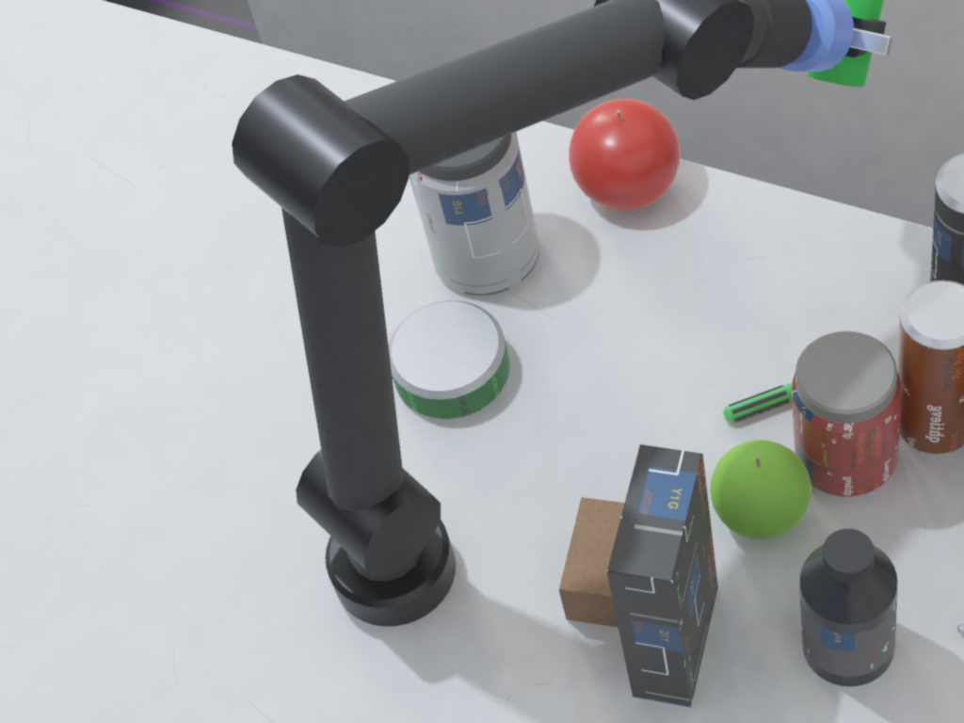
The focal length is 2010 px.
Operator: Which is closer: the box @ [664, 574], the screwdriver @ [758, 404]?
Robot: The box
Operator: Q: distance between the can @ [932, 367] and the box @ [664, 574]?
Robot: ~0.25 meters
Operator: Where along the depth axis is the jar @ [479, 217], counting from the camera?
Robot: ~1.41 meters
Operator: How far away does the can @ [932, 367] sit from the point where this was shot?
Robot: ~1.27 meters
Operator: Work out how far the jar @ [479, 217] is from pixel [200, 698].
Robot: ~0.38 meters
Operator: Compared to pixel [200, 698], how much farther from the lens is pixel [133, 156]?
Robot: ~0.29 meters
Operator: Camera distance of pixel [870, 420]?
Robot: ~1.28 meters
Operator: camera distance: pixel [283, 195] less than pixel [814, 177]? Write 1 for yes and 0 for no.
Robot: 1
